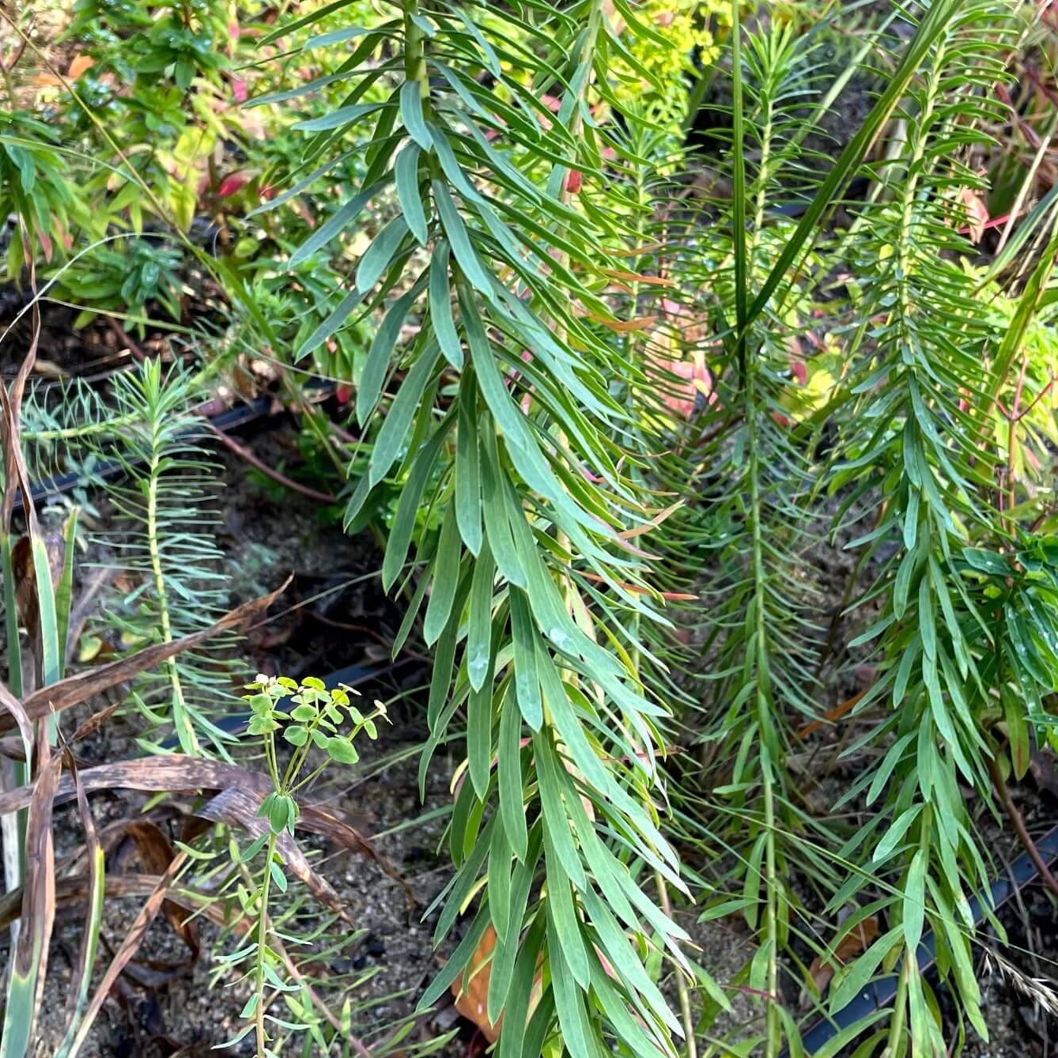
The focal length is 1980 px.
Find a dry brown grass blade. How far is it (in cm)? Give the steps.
Position in the image: (127, 949)
Endpoints: (71, 1047), (184, 850)
Apparent size = √((184 − 71)² + (1047 − 850)²) = 227 px
True size ≈ 9.2 cm
Depth = focal length × true size ÷ apparent size = 1980 × 9.2 ÷ 227 = 80.2 cm
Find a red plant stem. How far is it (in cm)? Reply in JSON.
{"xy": [1054, 878], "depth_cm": 96.5}
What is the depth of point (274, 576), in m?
1.103
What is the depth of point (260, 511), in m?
1.145
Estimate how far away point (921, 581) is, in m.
0.886
